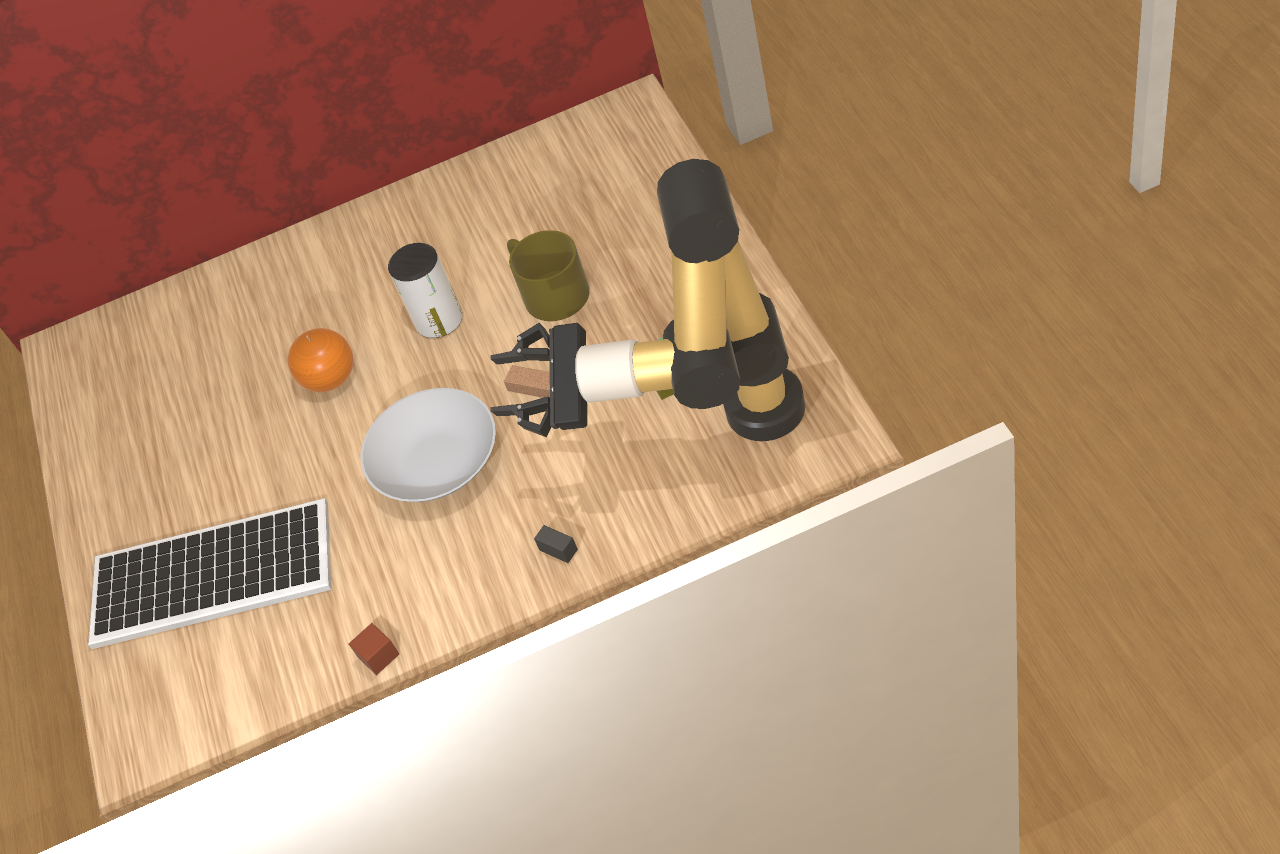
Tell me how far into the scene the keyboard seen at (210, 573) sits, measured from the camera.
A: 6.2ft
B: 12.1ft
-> A
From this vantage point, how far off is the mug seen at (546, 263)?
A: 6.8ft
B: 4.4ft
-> A
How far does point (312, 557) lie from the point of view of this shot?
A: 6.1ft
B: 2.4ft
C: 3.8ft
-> A
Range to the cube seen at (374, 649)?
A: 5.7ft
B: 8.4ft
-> A
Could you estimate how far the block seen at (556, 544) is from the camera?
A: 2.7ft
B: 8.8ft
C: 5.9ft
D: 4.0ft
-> C
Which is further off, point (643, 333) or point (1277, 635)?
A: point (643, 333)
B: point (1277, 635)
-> B
